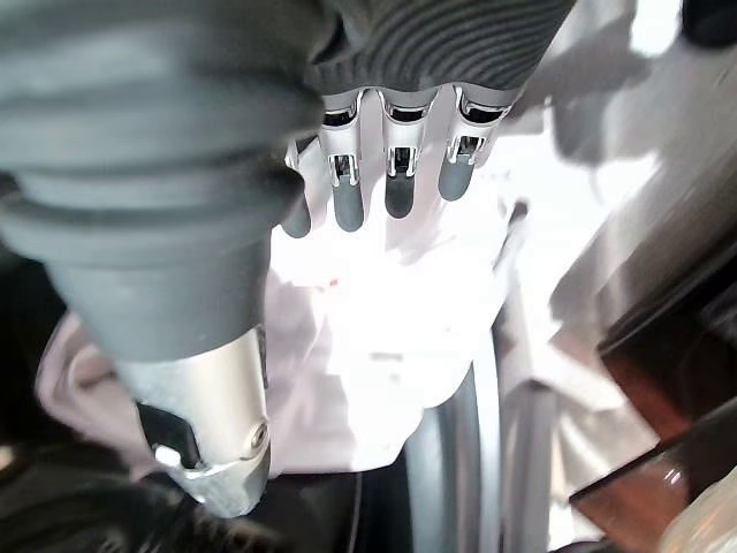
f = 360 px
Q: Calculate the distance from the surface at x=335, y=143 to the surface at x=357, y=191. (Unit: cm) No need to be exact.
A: about 3 centimeters
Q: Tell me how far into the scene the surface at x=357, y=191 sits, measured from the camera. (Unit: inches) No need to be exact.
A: about 7 inches
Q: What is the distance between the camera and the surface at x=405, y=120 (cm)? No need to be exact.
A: about 14 centimeters
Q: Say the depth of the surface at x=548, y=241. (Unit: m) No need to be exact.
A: about 0.57 meters
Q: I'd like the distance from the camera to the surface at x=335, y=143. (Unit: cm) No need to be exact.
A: about 14 centimeters
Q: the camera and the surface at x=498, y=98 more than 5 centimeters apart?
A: yes
